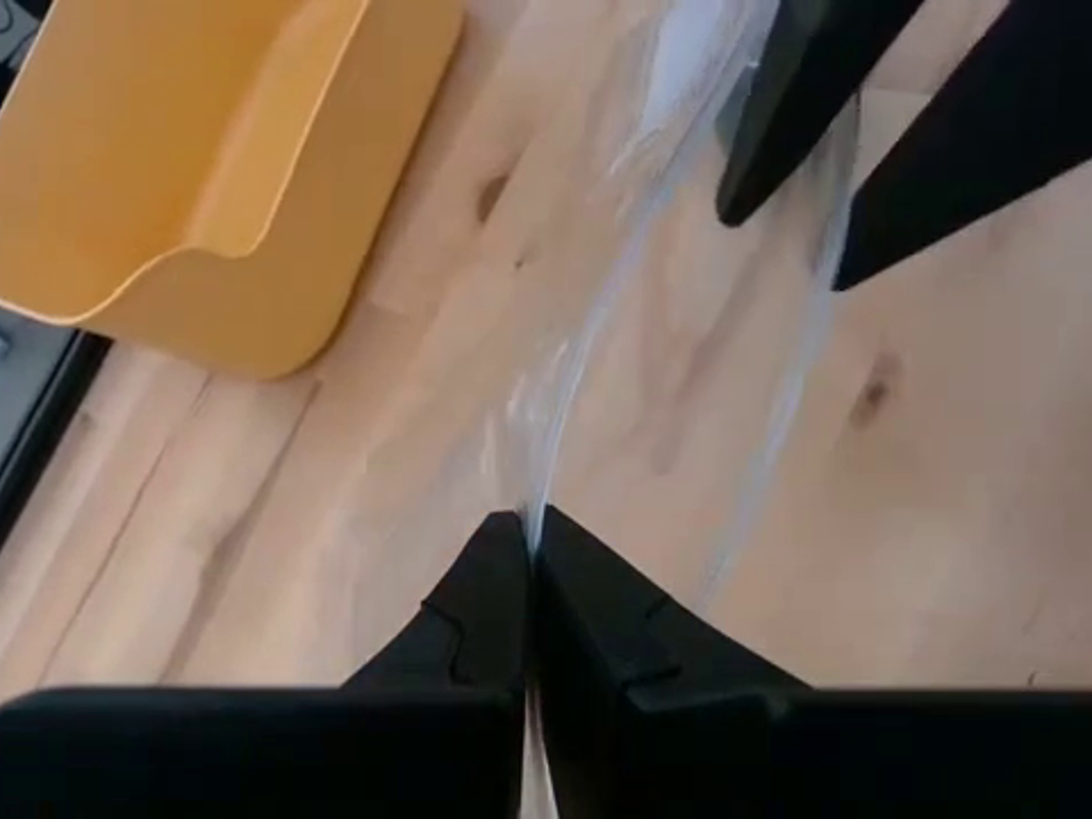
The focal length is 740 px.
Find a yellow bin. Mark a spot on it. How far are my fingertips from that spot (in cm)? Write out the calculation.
Where the fingertips would meet: pixel (513, 545), depth ~ 11.0 cm
Yellow bin: pixel (189, 169), depth ~ 44.7 cm
Ahead = object depth - fingertip depth = 44.7 - 11.0 = 33.7 cm
Right of the fingertips ~ -16.5 cm
Down from the fingertips ~ -17.0 cm
Total distance = sqrt(ahead**2 + right**2 + down**2) = sqrt(33.7**2 + (-16.5)**2 + (-17.0)**2) = 41.2 cm
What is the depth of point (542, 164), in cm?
34.0
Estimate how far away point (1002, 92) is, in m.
0.118
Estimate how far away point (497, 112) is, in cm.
36.5
